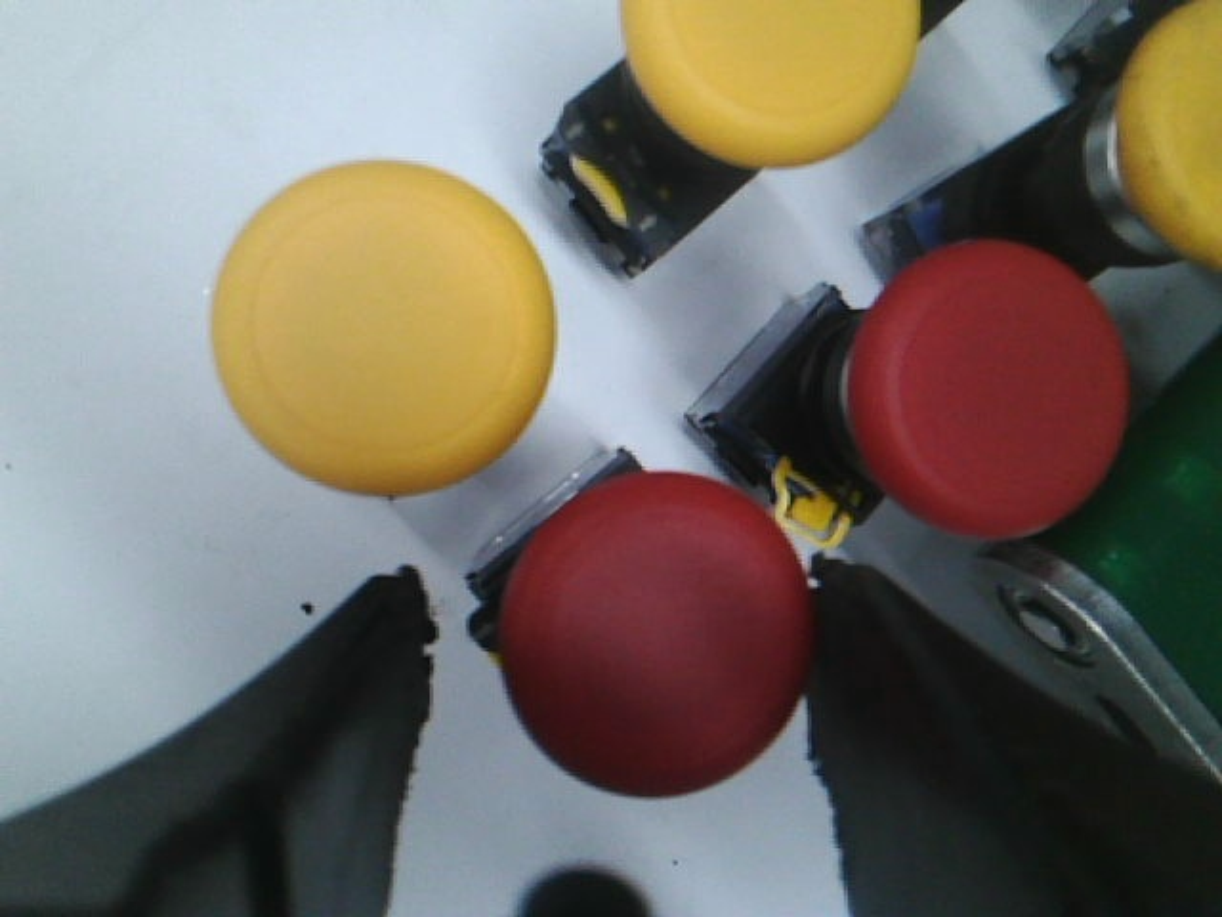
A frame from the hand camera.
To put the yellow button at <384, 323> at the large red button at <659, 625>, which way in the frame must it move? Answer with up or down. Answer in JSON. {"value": "down"}
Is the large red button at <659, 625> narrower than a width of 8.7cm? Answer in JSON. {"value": true}
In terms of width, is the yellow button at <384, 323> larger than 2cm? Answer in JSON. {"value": true}
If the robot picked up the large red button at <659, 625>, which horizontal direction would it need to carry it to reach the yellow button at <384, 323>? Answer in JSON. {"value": "left"}
